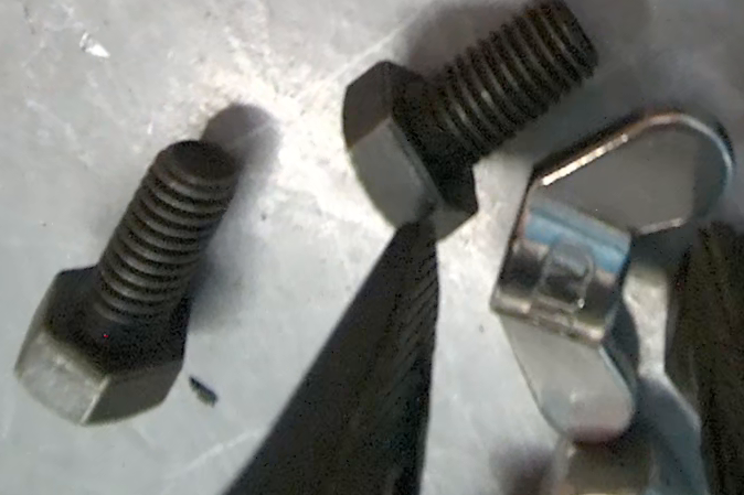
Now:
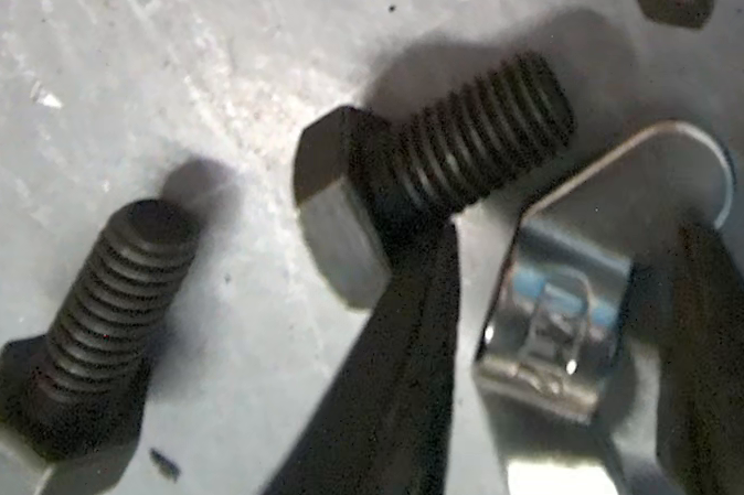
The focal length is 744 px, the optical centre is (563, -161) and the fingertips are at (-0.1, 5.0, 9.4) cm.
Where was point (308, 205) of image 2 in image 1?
[359, 145]
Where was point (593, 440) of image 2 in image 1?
[606, 356]
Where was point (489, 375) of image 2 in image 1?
[505, 311]
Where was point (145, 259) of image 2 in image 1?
[191, 192]
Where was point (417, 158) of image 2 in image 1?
[455, 97]
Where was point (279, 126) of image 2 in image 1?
[314, 72]
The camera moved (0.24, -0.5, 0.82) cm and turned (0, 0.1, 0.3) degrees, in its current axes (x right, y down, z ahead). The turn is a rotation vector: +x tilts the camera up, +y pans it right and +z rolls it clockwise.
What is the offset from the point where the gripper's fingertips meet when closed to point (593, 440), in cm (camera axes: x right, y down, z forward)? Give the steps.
In image 1: (606, 356)
Lens distortion: small
With the camera's turn undone = (606, 356) rotated by (0, -0.1, -0.3) degrees = (607, 356)
Shift in y = 356 - 440 = -84 px
Pixels from centre = 356 - (-161) = 517 px
Depth = (focal length * move down - pixels from centre * move ahead) / shift = (744 * (-0.5) - 517 * 0.82) / (-84) = (-372 - 423.94) / (-84) = -795.94 / (-84) = 9.5 cm
Right of the camera ≈ 0.4 cm
Down from the camera ≈ 7.2 cm
From the fingertips = (right, down, depth) - fingertips = (0.4, 7.2, 9.5) - (-0.1, 5.0, 9.4) = (0.5, 2.2, 0.1) cm
If I closed now, would that point be between the fingertips? no
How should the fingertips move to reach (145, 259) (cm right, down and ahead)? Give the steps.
In image 1: (191, 192)
Lens distortion: small
With the camera's turn undone = (191, 192) rotated by (0, -0.1, -0.3) degrees = (191, 194)
Shift in y = 194 - 259 = -65 px
Pixels from centre = 194 - (-161) = 355 px
Depth = (focal length * move down - pixels from centre * move ahead) / shift = (744 * (-0.5) - 355 * 0.82) / (-65) = (-372 - 291.1) / (-65) = -663.1 / (-65) = 10.2 cm
Right of the camera ≈ -5.7 cm
Down from the camera ≈ 5.4 cm
From the fingertips = (right, down, depth) - fingertips = (-5.7, 5.4, 10.2) - (-0.1, 5.0, 9.4) = (-5.6, 0.4, 0.8) cm
If I closed now, would that point be between the fingertips? no
